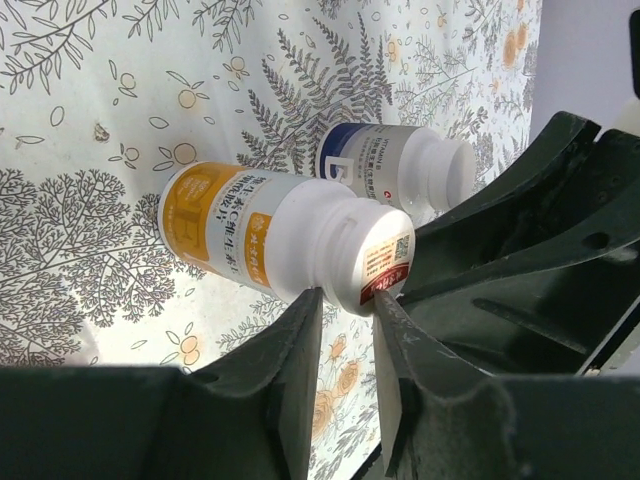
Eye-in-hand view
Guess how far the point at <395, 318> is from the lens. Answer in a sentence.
The point at <395, 318> lies at roughly 11.0 centimetres from the camera.
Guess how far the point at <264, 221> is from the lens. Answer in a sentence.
The point at <264, 221> lies at roughly 15.8 centimetres from the camera.
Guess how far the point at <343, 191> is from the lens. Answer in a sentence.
The point at <343, 191> lies at roughly 16.2 centimetres from the camera.
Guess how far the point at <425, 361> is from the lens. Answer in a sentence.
The point at <425, 361> lies at roughly 8.2 centimetres from the camera.
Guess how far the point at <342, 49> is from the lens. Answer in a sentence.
The point at <342, 49> lies at roughly 26.8 centimetres from the camera.
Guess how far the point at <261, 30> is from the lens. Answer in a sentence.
The point at <261, 30> lies at roughly 21.9 centimetres from the camera.
